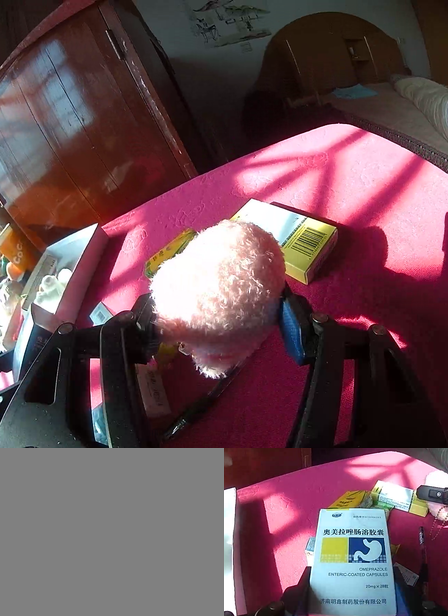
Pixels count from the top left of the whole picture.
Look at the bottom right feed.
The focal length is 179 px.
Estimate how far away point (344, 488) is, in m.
0.39
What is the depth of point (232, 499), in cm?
30.3
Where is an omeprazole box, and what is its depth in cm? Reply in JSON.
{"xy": [354, 562], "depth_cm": 10.7}
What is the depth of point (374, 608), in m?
0.09
